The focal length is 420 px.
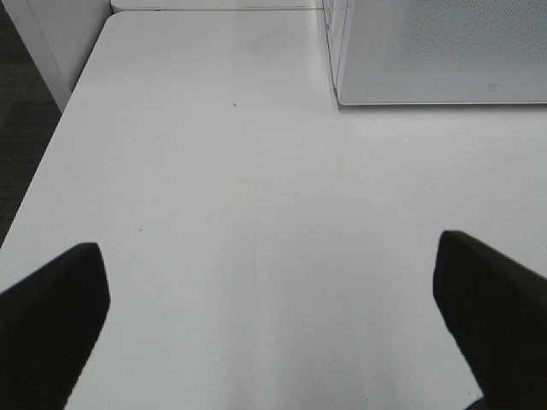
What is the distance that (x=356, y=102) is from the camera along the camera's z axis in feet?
1.696

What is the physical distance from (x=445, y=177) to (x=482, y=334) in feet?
1.282

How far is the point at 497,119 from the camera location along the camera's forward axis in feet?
1.701

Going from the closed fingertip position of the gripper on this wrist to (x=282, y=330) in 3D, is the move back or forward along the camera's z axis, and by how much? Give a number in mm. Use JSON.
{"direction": "forward", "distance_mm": 239}

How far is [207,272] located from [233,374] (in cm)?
9.4

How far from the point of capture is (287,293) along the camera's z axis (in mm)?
380

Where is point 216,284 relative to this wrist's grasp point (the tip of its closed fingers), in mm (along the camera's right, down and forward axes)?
(-51, 59, 266)

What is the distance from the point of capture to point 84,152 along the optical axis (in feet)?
1.636

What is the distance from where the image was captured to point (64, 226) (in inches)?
17.00

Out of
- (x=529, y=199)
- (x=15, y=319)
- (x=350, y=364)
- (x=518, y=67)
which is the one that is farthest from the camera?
(x=518, y=67)

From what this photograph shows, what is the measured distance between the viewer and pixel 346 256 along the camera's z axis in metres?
0.403

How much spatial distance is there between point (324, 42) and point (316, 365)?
466 millimetres

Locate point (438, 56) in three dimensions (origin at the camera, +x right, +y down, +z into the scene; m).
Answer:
(0.186, -0.144, 0.473)

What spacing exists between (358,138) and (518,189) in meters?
0.176

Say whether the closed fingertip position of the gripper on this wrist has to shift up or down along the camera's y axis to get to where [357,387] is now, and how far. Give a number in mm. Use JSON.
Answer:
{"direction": "down", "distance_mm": 124}

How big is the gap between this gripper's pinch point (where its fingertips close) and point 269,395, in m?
0.243

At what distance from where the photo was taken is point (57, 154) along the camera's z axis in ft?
1.633

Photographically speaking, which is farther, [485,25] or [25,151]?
[25,151]

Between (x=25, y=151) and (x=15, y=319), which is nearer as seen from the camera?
(x=15, y=319)

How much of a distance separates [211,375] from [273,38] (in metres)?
0.489

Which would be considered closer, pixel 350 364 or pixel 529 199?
pixel 350 364

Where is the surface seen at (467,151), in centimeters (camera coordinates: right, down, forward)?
(22.3, -4.0, 48.6)

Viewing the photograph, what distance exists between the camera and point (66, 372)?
3.95 inches

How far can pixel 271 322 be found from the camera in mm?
364

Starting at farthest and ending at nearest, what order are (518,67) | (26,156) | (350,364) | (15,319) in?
(26,156) → (518,67) → (350,364) → (15,319)

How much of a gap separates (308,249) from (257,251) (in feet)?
0.163

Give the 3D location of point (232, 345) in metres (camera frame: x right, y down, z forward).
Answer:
(-0.032, 0.132, 0.352)
